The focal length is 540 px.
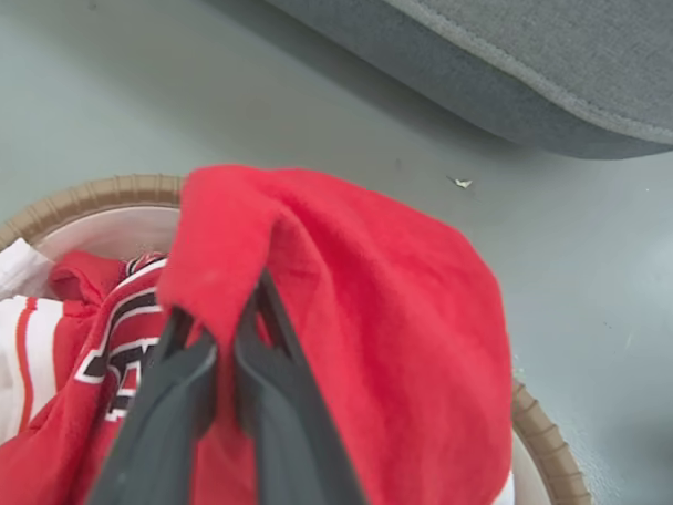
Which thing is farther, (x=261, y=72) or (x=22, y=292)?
(x=261, y=72)

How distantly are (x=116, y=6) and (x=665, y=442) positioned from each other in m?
0.507

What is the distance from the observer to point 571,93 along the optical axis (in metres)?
0.328

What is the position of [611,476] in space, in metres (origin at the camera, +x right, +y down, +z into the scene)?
(0.177, 0.146, 0.398)

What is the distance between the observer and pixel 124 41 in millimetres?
377

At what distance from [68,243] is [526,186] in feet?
1.228

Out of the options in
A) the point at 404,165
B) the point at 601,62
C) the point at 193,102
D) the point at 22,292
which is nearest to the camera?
the point at 22,292

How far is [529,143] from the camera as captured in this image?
1.303 feet

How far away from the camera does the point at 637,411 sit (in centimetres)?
42.3

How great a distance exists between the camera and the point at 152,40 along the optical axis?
38.5 centimetres

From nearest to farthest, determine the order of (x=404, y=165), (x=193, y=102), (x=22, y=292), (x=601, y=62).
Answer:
(x=22, y=292) < (x=601, y=62) < (x=193, y=102) < (x=404, y=165)

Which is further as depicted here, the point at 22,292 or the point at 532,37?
the point at 532,37

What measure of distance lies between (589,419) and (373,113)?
260 mm

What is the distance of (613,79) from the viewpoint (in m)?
0.310

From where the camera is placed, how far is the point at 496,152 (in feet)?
1.514

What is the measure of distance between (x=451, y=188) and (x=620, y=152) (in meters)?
0.110

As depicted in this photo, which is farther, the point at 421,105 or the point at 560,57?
the point at 421,105

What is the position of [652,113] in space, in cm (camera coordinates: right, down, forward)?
(16.7, -7.5, 32.0)

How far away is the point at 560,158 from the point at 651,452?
224 millimetres

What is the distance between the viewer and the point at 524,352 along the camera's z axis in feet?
1.336

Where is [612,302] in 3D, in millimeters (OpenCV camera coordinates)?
(201, 37, 447)

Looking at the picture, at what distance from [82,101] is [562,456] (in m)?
0.339

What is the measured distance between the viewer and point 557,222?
1.501ft
